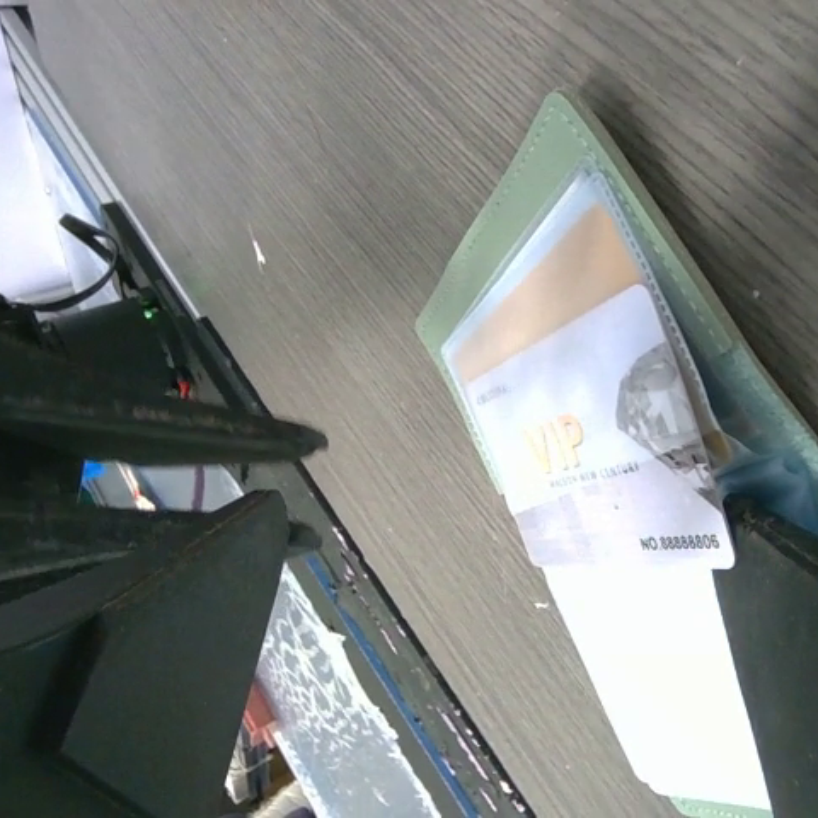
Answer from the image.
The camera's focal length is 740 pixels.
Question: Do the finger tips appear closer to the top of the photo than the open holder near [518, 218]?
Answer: no

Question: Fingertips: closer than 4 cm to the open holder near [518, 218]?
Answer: no

